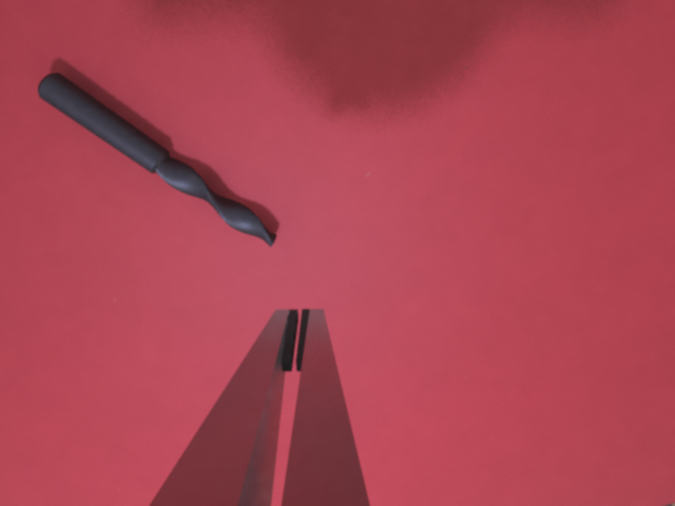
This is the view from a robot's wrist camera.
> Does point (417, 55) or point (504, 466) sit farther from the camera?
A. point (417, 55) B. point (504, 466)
B.
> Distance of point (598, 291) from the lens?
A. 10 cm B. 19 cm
B.
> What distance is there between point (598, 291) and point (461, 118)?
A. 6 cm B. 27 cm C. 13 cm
C.
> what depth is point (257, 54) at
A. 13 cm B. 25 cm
A.
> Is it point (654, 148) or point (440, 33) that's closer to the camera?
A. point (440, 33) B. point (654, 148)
A.
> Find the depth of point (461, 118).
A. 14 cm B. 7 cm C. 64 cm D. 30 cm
A.
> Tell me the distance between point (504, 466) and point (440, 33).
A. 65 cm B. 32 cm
B.
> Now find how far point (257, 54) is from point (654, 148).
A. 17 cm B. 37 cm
A.
